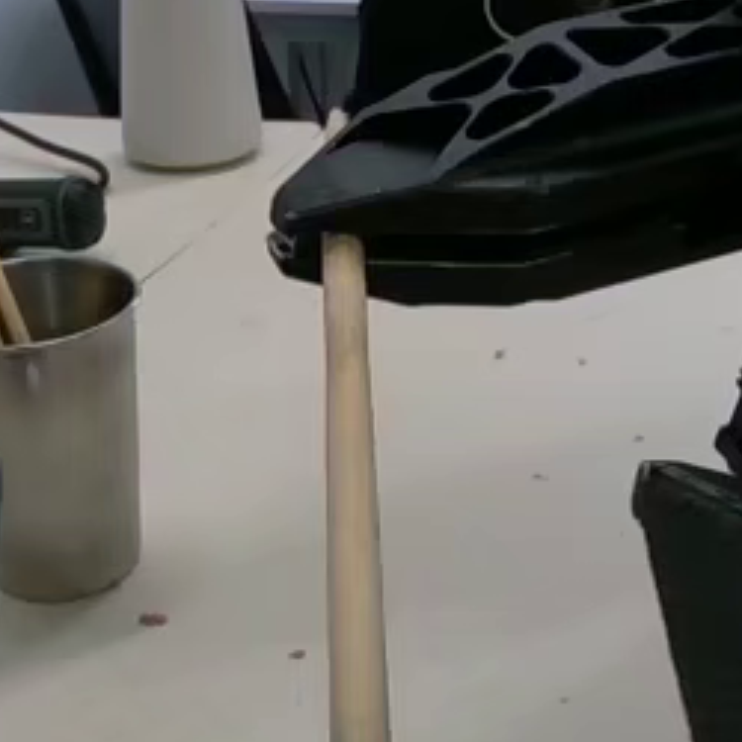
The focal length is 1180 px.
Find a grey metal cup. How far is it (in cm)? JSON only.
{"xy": [46, 405], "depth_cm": 32.5}
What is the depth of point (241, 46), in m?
0.735
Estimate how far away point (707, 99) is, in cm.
13.6
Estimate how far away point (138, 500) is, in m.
0.357
